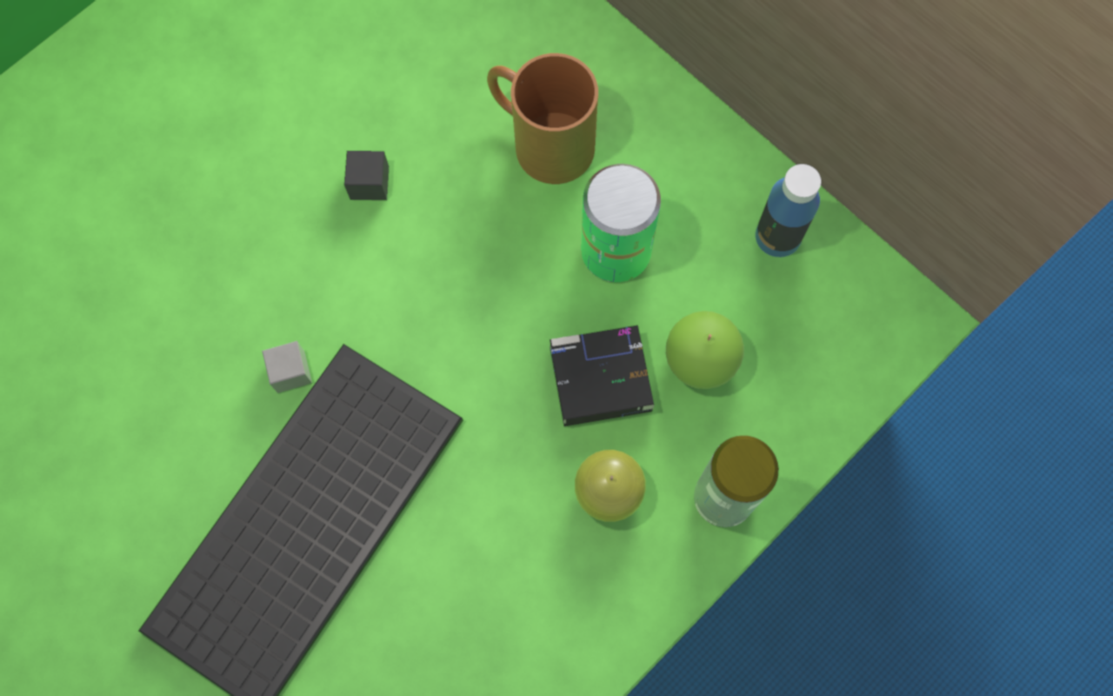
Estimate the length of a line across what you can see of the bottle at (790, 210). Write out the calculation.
True span ≈ 4.3 cm
Edge pixels: (767, 199), (811, 221)
Span in pixels = √((811 - 767)² + (221 - 199)²) = 49 px
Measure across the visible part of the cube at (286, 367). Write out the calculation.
True span ≈ 3.9 cm
Edge pixels: (280, 345), (292, 388)
Span in pixels = √((292 - 280)² + (388 - 345)²) = 45 px
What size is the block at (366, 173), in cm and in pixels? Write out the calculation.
True span ≈ 4.5 cm
Edge pixels: (366, 150), (366, 199)
Span in pixels = 199 - 150 = 49 px
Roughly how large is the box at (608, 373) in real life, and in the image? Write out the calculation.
True span ≈ 8.2 cm
Edge pixels: (555, 383), (646, 367)
Span in pixels = √((646 - 555)² + (383 - 367)²) = 92 px
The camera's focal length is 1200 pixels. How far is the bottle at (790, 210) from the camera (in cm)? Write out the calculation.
Depth = focal length × true span / span in pixels = 1200 × 4.3 / 49 = 105.3 cm
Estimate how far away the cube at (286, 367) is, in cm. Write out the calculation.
Depth = focal length × true span / span in pixels = 1200 × 3.9 / 45 = 104.0 cm
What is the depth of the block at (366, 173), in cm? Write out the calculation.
Depth = focal length × true span / span in pixels = 1200 × 4.5 / 49 = 110.2 cm
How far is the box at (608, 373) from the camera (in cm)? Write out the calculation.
Depth = focal length × true span / span in pixels = 1200 × 8.2 / 92 = 107.0 cm
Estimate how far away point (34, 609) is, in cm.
103.2
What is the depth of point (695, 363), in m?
1.034
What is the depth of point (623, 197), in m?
1.009
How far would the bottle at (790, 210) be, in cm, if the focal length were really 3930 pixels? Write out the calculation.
Depth = focal length × true span / span in pixels = 3930 × 4.3 / 49 = 344.9 cm
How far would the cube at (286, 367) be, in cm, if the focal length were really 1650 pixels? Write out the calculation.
Depth = focal length × true span / span in pixels = 1650 × 3.9 / 45 = 143.0 cm
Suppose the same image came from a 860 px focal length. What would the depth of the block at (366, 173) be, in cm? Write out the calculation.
Depth = focal length × true span / span in pixels = 860 × 4.5 / 49 = 79.0 cm
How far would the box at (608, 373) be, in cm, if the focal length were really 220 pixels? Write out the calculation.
Depth = focal length × true span / span in pixels = 220 × 8.2 / 92 = 19.6 cm
